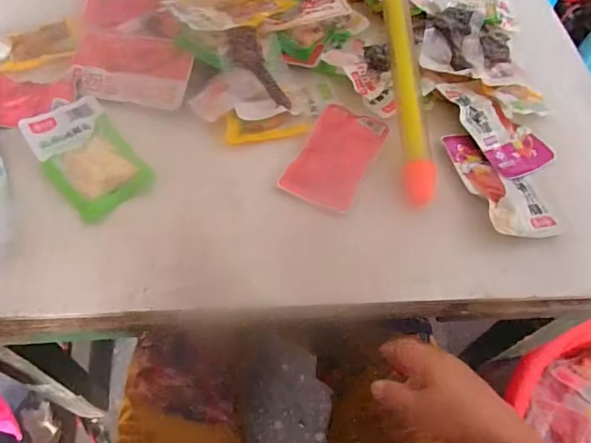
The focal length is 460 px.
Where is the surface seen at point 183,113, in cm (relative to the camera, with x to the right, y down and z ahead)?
(-12.2, -11.6, 50.6)

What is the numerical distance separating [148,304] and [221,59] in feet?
0.917

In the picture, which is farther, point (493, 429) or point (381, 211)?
point (381, 211)

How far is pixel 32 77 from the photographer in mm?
539

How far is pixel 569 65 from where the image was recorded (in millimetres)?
597

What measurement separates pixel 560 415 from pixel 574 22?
94.2cm

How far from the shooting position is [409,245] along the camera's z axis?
44.0 cm

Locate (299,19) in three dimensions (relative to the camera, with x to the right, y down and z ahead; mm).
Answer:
(4, -238, 551)

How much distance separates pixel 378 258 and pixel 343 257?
0.033 m

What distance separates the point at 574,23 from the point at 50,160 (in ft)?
4.005

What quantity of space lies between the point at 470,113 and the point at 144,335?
430 mm

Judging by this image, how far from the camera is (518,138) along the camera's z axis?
0.519 m

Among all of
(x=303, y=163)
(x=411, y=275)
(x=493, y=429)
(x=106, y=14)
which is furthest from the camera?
(x=106, y=14)

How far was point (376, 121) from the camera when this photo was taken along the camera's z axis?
51.7 centimetres

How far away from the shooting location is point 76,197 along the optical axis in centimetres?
44.4

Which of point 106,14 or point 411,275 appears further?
point 106,14

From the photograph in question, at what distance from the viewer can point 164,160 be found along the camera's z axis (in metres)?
0.476

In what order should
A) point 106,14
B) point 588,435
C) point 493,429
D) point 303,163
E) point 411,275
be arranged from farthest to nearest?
point 588,435, point 106,14, point 303,163, point 411,275, point 493,429

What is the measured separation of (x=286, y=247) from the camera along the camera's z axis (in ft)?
1.466

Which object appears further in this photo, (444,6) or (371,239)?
(444,6)

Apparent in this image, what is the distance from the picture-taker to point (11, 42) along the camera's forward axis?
1.835ft

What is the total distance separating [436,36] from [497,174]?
0.200 m

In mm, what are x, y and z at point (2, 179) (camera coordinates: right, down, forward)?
(-282, -40, 448)
